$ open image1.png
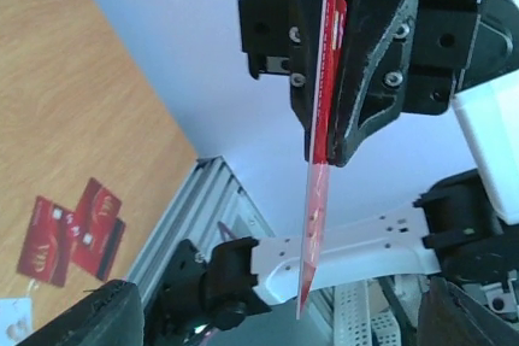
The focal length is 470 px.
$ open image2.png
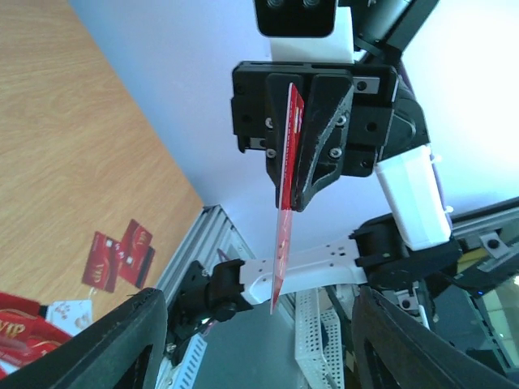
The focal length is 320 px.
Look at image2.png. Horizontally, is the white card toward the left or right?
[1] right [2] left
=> 2
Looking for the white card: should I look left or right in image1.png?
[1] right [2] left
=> 2
